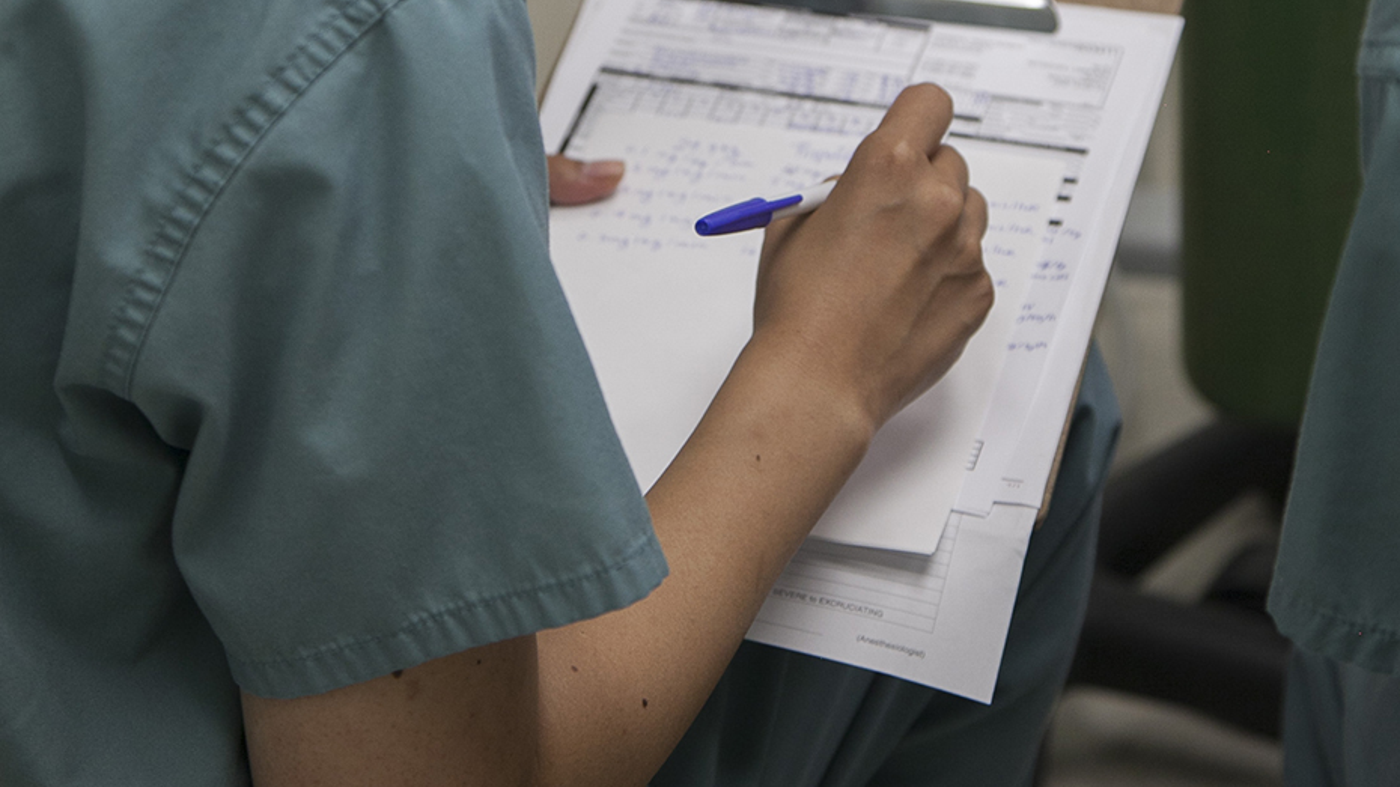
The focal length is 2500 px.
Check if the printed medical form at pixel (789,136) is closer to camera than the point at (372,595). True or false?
False.
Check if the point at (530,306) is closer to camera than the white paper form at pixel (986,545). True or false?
True.
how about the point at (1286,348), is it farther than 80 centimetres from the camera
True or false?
True.
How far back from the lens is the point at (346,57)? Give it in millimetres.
698 millimetres.
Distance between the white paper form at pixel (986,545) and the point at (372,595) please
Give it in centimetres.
25.2 centimetres or so.
